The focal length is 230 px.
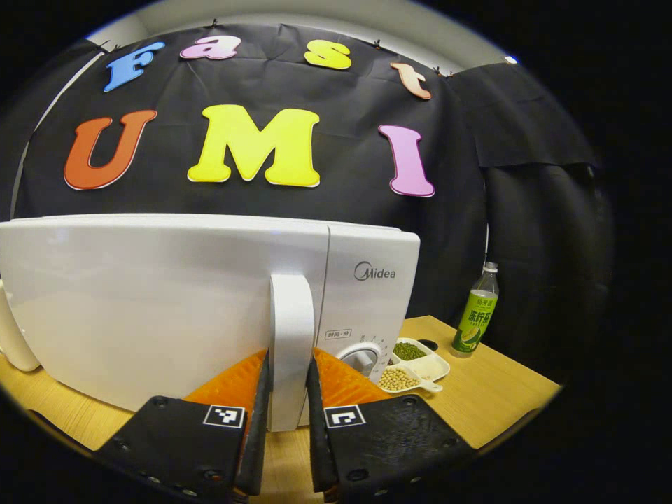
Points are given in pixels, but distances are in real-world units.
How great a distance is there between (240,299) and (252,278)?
0.053ft

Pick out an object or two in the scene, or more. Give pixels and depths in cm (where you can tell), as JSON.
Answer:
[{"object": "dial", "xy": [360, 358], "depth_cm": 14.2}, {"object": "wooden table", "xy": [495, 400]}, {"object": "microwave", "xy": [160, 301], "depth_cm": 10.2}, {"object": "green drink bottle", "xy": [475, 319]}, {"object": "upright white door handle", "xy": [291, 335], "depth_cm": 10.7}]

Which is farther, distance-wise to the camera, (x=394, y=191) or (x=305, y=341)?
(x=394, y=191)

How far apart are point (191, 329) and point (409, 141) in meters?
0.759

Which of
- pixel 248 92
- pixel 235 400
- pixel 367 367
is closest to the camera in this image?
pixel 235 400

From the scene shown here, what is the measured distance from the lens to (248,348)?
0.411 ft

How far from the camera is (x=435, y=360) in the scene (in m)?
0.320

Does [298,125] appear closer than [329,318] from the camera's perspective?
No

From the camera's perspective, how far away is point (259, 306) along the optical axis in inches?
4.91

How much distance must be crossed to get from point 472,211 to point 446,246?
211mm

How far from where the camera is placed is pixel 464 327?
329 mm

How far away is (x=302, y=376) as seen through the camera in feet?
0.367

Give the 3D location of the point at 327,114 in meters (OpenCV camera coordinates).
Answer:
(-0.001, -0.466, 0.556)

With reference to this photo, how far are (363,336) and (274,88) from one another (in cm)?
76.6

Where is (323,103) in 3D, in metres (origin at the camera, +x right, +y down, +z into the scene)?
(-0.009, -0.519, 0.553)

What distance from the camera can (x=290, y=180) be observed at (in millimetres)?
527

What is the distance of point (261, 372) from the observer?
10.3cm

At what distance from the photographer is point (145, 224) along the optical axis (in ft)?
0.309
